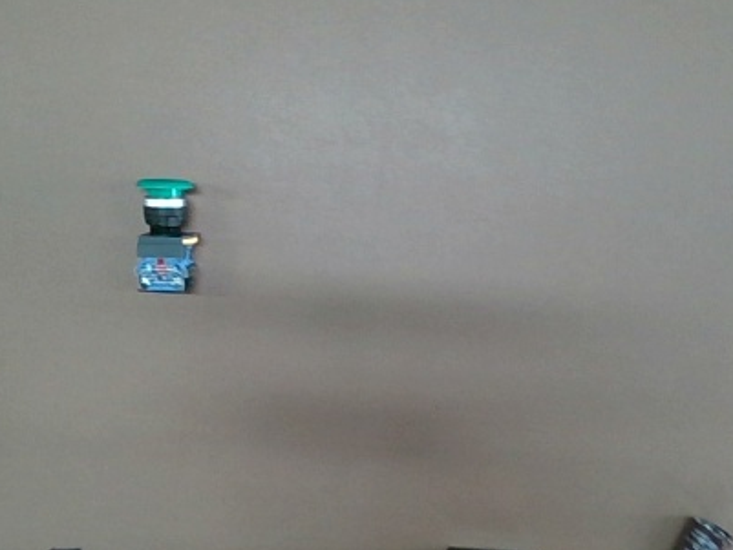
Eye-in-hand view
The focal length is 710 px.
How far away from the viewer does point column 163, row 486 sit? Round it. 54 centimeters from the camera.
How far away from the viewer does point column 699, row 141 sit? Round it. 50 centimeters from the camera.
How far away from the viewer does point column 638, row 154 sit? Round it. 50 centimeters from the camera.
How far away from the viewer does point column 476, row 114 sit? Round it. 50 centimeters from the camera.
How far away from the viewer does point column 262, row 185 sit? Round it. 51 centimeters from the camera.
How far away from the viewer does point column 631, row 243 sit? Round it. 51 centimeters from the camera.
